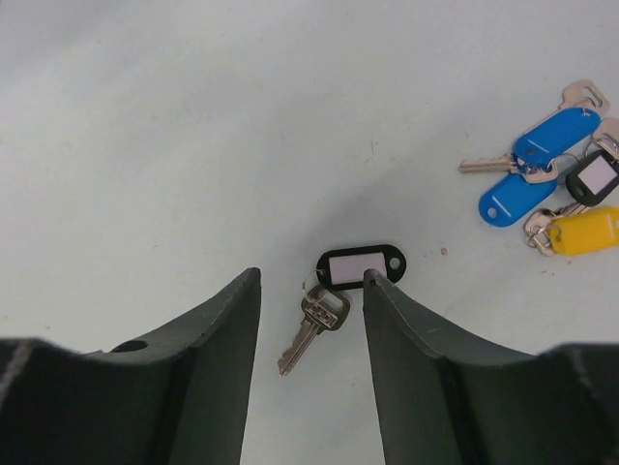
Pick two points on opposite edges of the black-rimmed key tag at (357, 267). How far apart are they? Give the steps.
True size ~ 4.8 cm
Endpoints: (316, 272), (405, 262)
Size in pixels = sqrt((405 - 316)**2 + (272 - 262)**2) = 90 px
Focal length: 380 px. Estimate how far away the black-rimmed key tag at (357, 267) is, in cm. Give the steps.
Depth = focal length * true size / size in pixels = 380 * 4.8 / 90 = 20.3 cm
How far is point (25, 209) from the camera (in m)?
0.202
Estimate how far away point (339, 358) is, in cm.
19.9
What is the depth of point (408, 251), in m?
0.205
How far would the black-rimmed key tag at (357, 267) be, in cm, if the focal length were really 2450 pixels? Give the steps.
Depth = focal length * true size / size in pixels = 2450 * 4.8 / 90 = 130.7 cm
